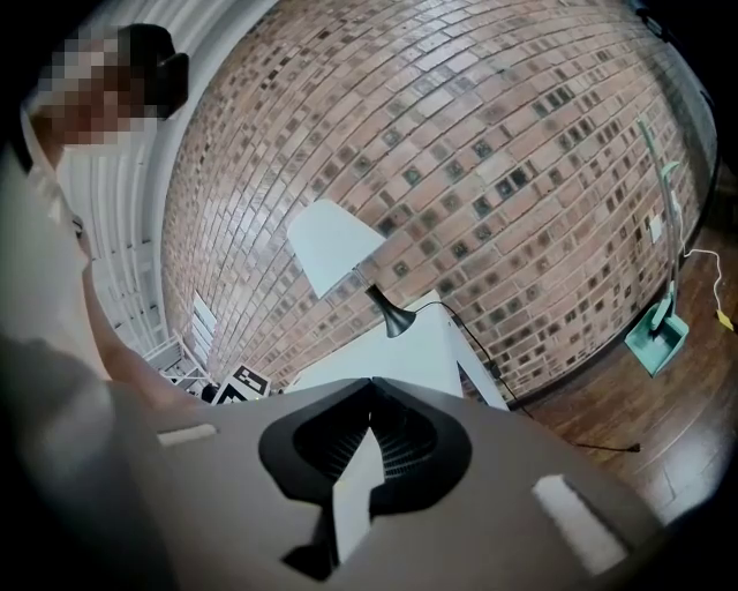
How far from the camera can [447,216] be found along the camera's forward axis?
16.46 inches

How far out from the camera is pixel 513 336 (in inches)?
18.72

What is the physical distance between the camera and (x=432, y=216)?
42.9 cm

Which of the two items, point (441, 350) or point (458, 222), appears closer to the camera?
point (441, 350)

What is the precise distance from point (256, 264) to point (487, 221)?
850mm

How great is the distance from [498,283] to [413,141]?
461 mm

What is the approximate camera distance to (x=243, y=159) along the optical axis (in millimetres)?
498

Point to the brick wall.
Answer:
(486,139)

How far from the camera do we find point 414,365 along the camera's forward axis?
10.88 inches

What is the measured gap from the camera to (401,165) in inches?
15.70

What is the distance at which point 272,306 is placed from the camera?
2.382 feet

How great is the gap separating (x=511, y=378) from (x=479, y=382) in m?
0.20

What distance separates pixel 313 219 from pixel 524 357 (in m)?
0.80

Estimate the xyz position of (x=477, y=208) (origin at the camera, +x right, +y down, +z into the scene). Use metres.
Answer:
(0.283, -0.222, 0.387)

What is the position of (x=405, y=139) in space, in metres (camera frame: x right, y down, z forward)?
(0.093, -0.410, 0.368)

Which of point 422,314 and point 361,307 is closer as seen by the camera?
point 422,314

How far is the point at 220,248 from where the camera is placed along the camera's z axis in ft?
2.30

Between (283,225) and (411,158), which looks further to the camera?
(283,225)
